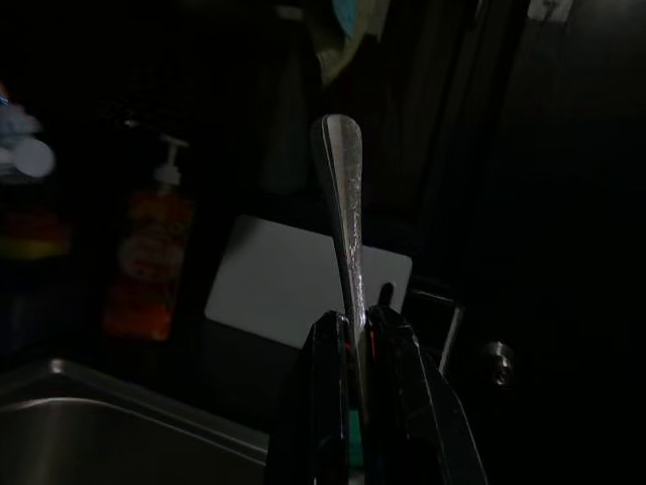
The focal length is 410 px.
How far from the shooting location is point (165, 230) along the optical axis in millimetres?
562

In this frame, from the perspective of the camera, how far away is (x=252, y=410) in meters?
0.488

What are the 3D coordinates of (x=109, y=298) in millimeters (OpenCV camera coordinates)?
(-288, 80, 550)

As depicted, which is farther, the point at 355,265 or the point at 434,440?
the point at 355,265

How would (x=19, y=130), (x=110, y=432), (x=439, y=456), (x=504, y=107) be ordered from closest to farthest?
(x=439, y=456)
(x=19, y=130)
(x=110, y=432)
(x=504, y=107)

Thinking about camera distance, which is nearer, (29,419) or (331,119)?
(331,119)

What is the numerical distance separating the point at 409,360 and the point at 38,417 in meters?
0.503

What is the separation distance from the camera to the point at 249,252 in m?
0.731

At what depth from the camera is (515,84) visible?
2.208ft

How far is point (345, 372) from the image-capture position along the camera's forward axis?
8.1 centimetres

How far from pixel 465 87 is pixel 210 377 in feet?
1.949

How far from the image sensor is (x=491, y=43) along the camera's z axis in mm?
674

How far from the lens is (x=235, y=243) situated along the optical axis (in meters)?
0.735

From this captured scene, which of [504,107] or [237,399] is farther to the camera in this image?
[504,107]

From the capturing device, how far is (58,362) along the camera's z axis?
49.7 centimetres

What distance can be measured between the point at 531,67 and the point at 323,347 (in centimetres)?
73.2

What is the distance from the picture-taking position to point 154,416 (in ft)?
1.539

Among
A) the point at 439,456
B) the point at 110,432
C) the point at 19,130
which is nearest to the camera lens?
the point at 439,456

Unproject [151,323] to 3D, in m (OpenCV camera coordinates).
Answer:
(-0.239, 0.117, 0.568)

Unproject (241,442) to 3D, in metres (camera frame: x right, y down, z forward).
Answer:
(-0.094, 0.226, 0.458)

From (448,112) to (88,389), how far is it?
653 mm

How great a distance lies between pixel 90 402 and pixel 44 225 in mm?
207

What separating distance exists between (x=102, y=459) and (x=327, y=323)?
1.614 feet
